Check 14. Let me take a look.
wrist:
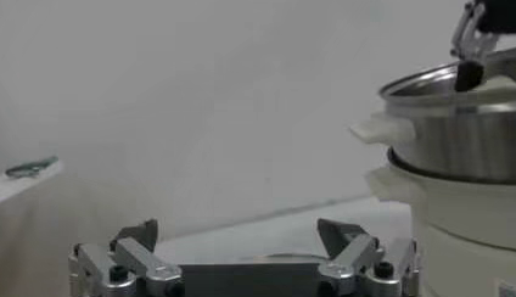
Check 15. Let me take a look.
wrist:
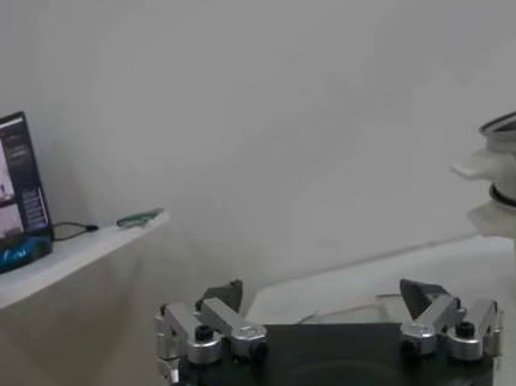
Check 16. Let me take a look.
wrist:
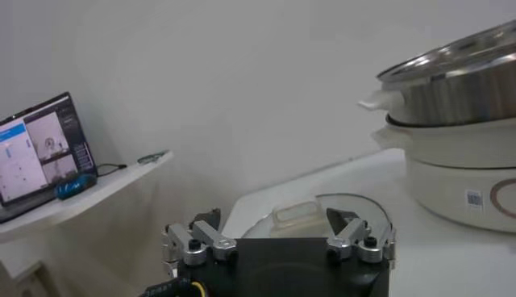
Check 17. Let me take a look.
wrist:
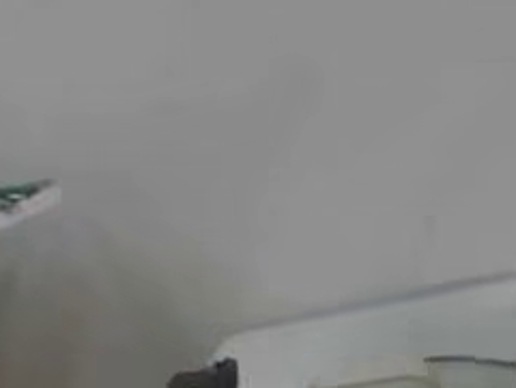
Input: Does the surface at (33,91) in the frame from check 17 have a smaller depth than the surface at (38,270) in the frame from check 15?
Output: no
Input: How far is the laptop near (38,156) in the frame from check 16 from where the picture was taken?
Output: approx. 30.5 in
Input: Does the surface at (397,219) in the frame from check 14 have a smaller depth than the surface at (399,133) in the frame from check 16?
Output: no
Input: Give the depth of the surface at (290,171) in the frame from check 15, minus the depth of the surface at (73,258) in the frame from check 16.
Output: -8.9 in
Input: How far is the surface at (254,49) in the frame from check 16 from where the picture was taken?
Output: approx. 28.0 in
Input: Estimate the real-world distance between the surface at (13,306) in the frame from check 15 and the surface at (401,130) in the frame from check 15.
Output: approx. 38.2 in
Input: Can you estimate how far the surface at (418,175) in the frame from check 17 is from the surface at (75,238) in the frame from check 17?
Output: approx. 15.7 in
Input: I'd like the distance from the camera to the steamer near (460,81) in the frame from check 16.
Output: approx. 11.0 in
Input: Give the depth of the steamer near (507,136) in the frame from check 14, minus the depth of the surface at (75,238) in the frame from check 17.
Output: -21.1 in
